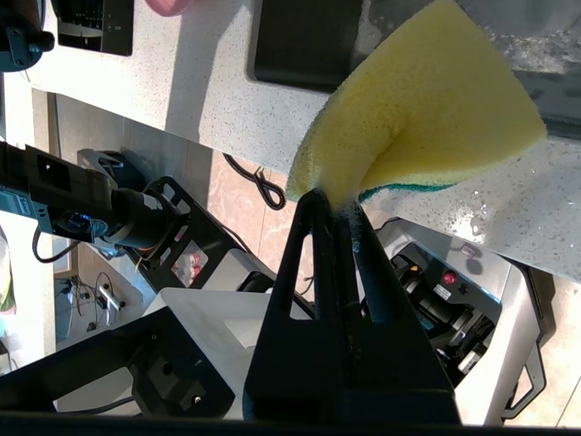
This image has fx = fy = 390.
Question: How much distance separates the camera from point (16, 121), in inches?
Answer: Approximately 44 in

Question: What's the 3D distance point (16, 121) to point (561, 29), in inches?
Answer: Approximately 51 in

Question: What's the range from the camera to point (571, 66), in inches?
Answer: Approximately 17 in

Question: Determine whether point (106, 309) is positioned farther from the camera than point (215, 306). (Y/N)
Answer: Y

